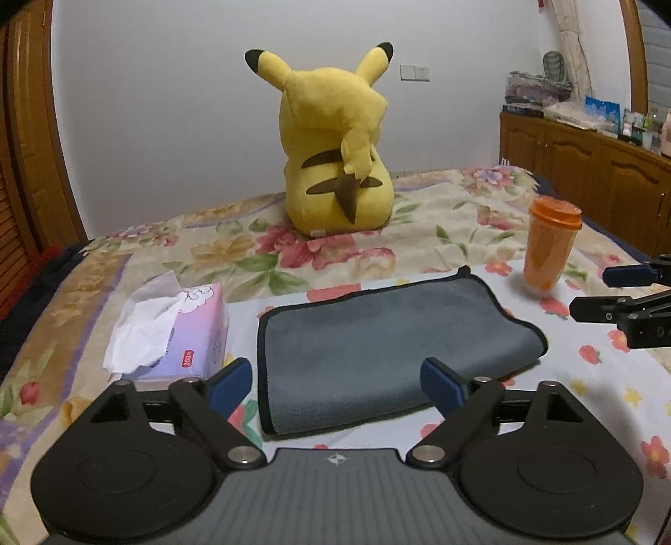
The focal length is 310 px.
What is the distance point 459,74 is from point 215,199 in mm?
1533

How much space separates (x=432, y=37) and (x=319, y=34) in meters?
0.617

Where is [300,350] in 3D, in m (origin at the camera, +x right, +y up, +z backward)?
(-0.041, -0.063, -0.324)

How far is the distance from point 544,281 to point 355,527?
44.2cm

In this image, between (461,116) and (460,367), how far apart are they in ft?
5.745

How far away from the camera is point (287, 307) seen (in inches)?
15.64

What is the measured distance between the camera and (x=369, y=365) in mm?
296

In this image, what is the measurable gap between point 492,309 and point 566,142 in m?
1.414

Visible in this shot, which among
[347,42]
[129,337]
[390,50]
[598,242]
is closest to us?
[129,337]

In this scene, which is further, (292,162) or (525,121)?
(525,121)

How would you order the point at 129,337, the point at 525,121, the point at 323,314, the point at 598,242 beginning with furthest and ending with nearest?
the point at 525,121 → the point at 598,242 → the point at 323,314 → the point at 129,337

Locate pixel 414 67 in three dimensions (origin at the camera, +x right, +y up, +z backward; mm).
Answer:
(401, 1192, -1322)

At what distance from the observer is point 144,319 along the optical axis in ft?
0.931

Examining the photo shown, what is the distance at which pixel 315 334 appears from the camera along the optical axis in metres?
0.347

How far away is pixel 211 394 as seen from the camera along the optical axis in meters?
0.107

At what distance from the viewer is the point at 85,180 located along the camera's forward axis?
4.017ft

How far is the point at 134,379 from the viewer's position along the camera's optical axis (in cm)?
23.3

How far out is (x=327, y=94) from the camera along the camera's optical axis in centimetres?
48.1

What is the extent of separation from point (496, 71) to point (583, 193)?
0.917 m

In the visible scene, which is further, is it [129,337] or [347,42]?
[347,42]

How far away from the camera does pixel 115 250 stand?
61.7 centimetres

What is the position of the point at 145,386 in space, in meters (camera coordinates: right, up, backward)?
(-0.177, -0.088, -0.235)

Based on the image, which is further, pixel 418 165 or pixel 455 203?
pixel 418 165
